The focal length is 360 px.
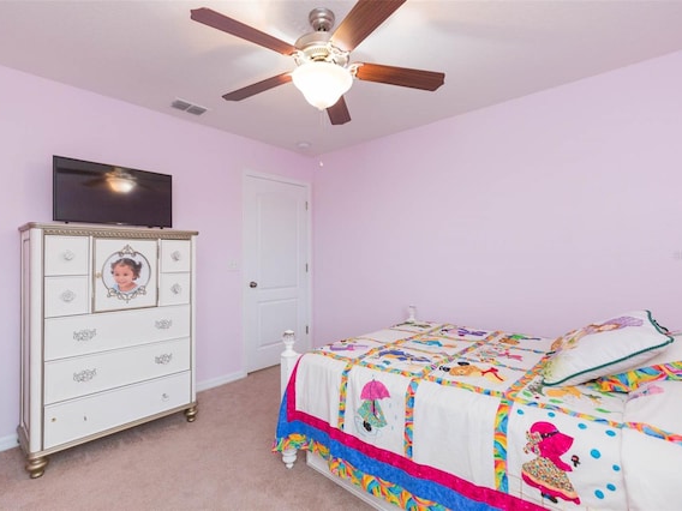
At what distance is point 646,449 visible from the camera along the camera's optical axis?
1116 mm

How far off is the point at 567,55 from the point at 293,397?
8.84 ft

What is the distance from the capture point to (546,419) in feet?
4.30

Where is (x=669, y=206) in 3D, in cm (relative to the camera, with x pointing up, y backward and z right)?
(31, -232, 209)

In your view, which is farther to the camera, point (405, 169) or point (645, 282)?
point (405, 169)

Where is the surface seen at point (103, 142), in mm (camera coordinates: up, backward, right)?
(884, -2735, -1850)

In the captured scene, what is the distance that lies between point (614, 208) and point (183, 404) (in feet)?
11.1

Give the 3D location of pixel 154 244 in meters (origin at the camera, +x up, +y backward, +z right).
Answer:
(0.08, -2.52, -1.34)

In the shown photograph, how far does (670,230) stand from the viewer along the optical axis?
2.31m

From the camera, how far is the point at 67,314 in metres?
2.13

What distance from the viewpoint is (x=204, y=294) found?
3.38m

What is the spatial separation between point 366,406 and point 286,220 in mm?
2767

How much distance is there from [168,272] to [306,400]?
4.58 ft

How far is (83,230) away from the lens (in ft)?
7.18

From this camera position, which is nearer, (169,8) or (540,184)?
(169,8)

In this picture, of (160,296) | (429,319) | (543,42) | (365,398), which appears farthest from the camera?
(429,319)

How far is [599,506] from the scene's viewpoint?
1173 millimetres

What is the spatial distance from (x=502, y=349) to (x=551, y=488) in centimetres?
98

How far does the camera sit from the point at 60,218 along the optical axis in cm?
236

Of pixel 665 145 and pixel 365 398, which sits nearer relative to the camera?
pixel 365 398

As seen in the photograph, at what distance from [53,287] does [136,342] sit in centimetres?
61

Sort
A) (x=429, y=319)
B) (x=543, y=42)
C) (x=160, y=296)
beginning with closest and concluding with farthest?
(x=543, y=42)
(x=160, y=296)
(x=429, y=319)

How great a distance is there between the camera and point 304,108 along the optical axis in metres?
2.98
